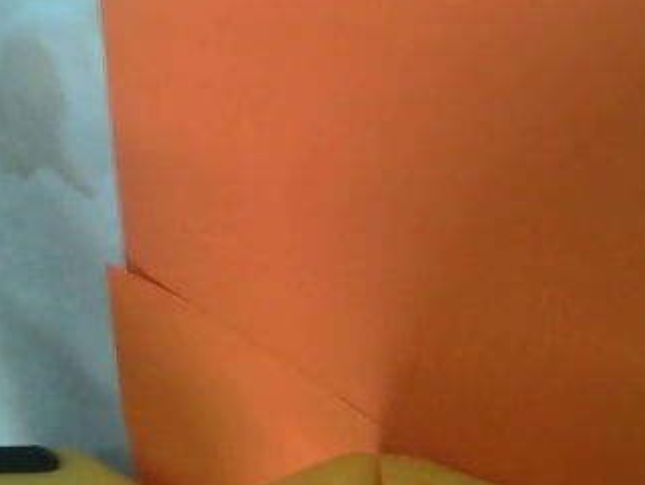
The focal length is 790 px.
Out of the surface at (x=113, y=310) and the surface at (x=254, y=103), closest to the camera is the surface at (x=254, y=103).
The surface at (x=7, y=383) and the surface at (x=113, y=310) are 7 centimeters apart.
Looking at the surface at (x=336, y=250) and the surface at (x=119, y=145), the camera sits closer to the surface at (x=336, y=250).
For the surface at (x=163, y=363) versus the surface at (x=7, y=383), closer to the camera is the surface at (x=163, y=363).
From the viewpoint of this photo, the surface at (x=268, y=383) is 11 centimeters away.
